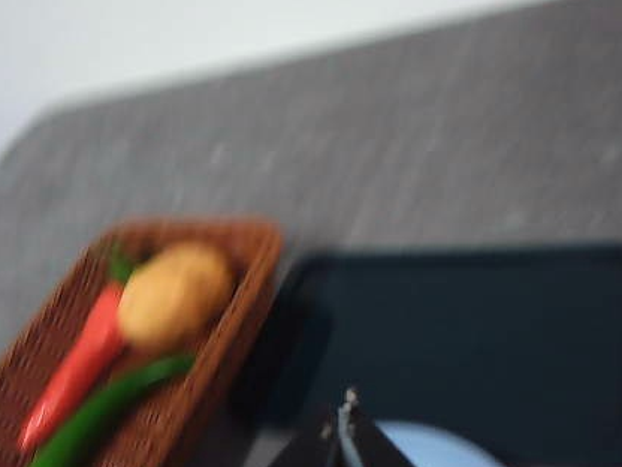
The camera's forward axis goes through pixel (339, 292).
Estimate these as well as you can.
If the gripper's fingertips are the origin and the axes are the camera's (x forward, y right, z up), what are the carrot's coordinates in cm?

(37.6, -19.9, -3.0)

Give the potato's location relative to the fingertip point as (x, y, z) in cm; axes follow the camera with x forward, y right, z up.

(35.1, -11.9, 2.5)

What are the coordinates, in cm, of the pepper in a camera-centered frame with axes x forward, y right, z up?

(47.1, -16.9, -9.7)

